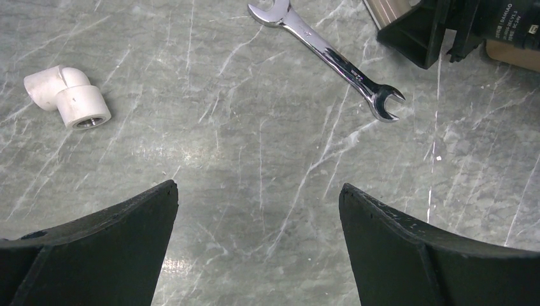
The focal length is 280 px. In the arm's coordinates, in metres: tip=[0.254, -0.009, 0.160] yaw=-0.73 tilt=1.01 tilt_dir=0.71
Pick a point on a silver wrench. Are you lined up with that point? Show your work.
Silver wrench: pixel (280, 17)
Going straight down, the gripper lands at: (234, 185)
Offset right in the picture ≈ 0.046 m
Offset up in the picture ≈ 0.189 m
Picture right, in the arm's axes = (cos(yaw), sin(yaw)) = (cos(-0.73), sin(-0.73)) = (0.745, -0.667)
Picture up, in the arm's axes = (-sin(yaw), cos(yaw)) = (0.667, 0.745)
Move = offset right · picture right + offset up · picture up = 0.046 · (0.745, -0.667) + 0.189 · (0.667, 0.745) = (0.160, 0.110) m
Goal = tip + move = (0.254, -0.009) + (0.160, 0.110) = (0.414, 0.101) m
Distance to move = √(0.160² + 0.110²) = 0.194 m
Lined up (within 0.02 m)? 0.194 ≥ 0.02, so no
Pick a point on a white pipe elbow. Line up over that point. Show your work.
White pipe elbow: pixel (60, 90)
Going straight down, the gripper lands at: (234, 185)
Offset right in the picture ≈ -0.156 m
Offset up in the picture ≈ 0.080 m
Picture right, in the arm's axes = (cos(yaw), sin(yaw)) = (cos(-0.73), sin(-0.73)) = (0.745, -0.667)
Picture up, in the arm's axes = (-sin(yaw), cos(yaw)) = (0.667, 0.745)
Move = offset right · picture right + offset up · picture up = -0.156 · (0.745, -0.667) + 0.080 · (0.667, 0.745) = (-0.063, 0.164) m
Goal = tip + move = (0.254, -0.009) + (-0.063, 0.164) = (0.191, 0.155) m
Distance to move = √((-0.063)² + 0.164²) = 0.176 m
Lined up already (within 0.02 m)? 0.176 ≥ 0.02, so no
